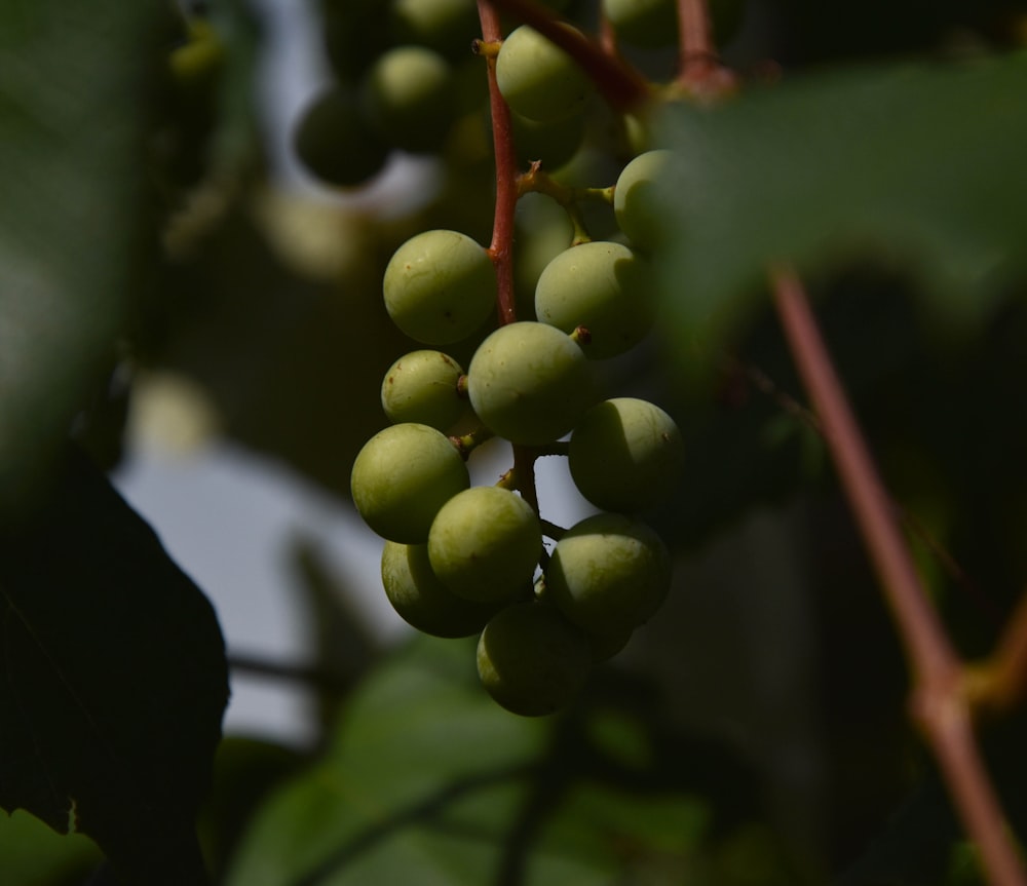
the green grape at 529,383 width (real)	13 millimetres.
